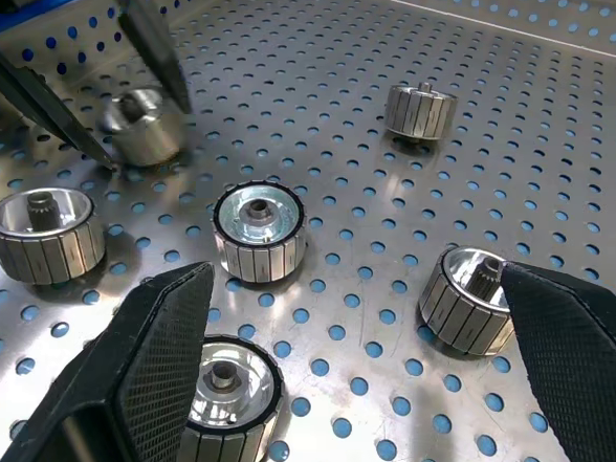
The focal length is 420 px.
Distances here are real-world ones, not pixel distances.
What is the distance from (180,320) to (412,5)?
1.245 feet

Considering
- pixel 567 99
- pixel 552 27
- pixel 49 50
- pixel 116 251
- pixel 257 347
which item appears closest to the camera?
pixel 257 347

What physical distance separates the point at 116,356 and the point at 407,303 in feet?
0.425

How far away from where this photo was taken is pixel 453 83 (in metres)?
0.282

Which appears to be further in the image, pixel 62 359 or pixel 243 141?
pixel 243 141

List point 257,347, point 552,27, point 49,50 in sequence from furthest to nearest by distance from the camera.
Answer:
point 552,27 > point 49,50 > point 257,347

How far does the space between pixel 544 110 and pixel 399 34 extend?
5.04 inches

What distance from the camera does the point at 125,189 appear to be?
0.198 m

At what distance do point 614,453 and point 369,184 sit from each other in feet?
0.532

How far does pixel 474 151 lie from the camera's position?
0.235m

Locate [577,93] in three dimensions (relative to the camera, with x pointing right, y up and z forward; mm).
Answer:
(189, 96, 283)

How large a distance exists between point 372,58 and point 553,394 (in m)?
0.270

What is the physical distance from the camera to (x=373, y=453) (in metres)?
0.132

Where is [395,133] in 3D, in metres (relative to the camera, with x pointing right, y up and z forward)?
(0.052, 0.058, 0.242)

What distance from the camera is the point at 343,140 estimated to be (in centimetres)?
23.5

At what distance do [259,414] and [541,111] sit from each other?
0.261 m

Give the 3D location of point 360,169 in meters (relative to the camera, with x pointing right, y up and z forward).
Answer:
(0.028, 0.033, 0.220)

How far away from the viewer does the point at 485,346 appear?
0.486ft

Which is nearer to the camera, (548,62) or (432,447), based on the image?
(432,447)

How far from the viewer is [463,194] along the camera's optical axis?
0.698 feet

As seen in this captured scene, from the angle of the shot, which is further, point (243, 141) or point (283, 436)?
point (243, 141)

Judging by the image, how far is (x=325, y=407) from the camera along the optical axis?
141mm

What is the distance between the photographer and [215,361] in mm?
119
